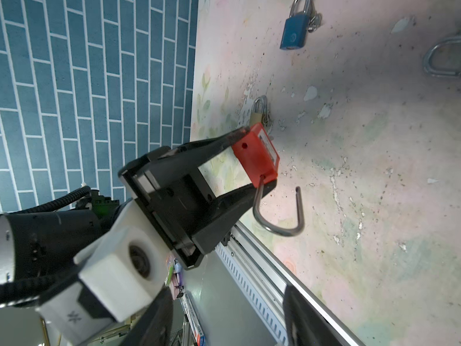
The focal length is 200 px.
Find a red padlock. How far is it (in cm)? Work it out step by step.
Pixel: (256, 154)
Edge pixels: (245, 135), (271, 180)
Span in the image = √((271 - 245)² + (180 - 135)²) = 52 px
Physical span ≈ 3.7 cm
Depth = focal length × physical span / span in the image = 200 × 3.7 / 52 = 14.2 cm
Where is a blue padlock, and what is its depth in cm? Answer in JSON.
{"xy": [301, 22], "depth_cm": 26.4}
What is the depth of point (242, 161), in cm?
15.3
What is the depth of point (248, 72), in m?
0.391
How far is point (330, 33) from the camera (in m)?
0.243
